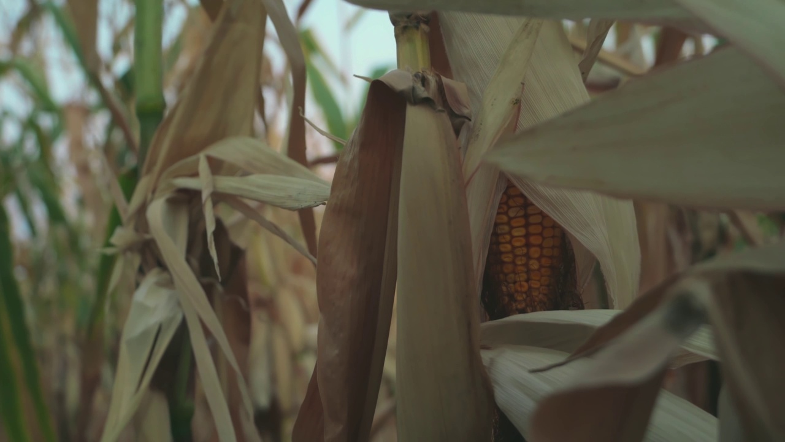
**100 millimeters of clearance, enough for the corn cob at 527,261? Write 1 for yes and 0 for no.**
1

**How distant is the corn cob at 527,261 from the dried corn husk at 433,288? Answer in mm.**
97

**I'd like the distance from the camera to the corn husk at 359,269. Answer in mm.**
445

